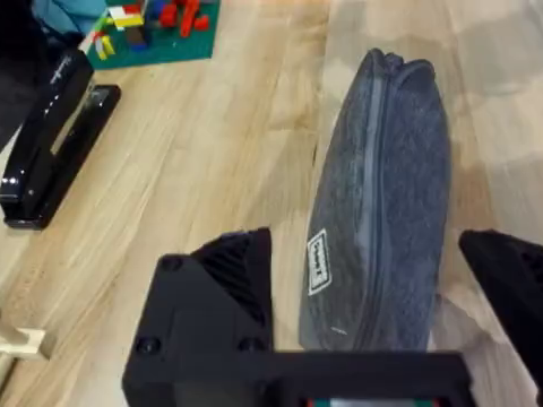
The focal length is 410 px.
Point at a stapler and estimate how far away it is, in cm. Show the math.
Location: (68, 117)
Opposite edges: (6, 224), (92, 72)
Span in pixels = √((92 − 6)² + (224 − 72)²) = 175 px
Physical span ≈ 16.8 cm
Distance = focal length × physical span / span in pixels = 410 × 16.8 / 175 = 39.4 cm
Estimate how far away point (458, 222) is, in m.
0.30
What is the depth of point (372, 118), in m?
0.20
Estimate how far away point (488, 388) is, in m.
0.23
